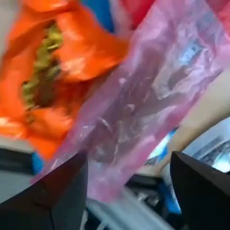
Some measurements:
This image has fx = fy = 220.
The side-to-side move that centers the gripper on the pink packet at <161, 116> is 1.3 centimetres right.
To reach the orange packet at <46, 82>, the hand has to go left.
